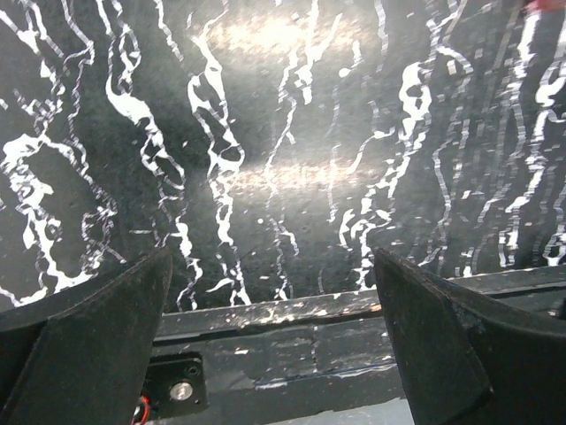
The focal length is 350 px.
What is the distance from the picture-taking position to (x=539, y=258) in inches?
14.37

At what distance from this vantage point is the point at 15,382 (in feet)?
0.205

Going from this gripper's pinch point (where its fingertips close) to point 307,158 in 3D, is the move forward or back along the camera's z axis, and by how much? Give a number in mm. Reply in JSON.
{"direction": "forward", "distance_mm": 131}

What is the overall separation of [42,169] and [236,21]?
174 millimetres

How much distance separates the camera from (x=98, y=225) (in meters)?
0.268

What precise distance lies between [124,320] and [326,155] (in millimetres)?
213

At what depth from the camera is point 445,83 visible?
11.02 inches

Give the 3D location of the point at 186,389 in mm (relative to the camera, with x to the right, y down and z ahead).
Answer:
(-87, 167, 331)

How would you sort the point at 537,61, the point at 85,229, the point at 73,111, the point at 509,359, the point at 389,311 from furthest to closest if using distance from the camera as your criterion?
the point at 537,61
the point at 85,229
the point at 73,111
the point at 389,311
the point at 509,359

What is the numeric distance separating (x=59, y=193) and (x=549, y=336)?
0.287 metres

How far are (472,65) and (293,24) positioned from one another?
15.3cm

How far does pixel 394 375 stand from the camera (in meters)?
0.383

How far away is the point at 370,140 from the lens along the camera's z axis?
285 mm

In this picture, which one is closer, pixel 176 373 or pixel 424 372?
pixel 424 372

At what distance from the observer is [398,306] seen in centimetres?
12.4

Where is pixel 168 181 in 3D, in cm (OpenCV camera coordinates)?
(-8.3, -2.6, 26.6)

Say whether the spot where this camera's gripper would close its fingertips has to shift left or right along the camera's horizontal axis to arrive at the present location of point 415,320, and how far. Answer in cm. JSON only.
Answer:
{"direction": "right", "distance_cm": 4.5}

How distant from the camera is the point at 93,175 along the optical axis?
0.254 metres

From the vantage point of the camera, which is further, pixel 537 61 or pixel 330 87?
pixel 537 61

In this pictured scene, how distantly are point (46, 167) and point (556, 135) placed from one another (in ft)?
1.419

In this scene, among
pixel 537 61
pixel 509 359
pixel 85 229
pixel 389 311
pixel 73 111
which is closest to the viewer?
pixel 509 359

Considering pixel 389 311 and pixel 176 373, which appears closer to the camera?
pixel 389 311

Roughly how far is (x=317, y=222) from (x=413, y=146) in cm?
10.4

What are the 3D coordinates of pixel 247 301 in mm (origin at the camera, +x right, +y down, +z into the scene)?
(-27, 78, 316)

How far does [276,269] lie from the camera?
0.310 m

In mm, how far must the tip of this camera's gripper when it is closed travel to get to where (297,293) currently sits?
183

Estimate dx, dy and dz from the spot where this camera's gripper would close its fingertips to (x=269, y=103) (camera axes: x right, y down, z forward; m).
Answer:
(-0.004, -0.102, 0.111)
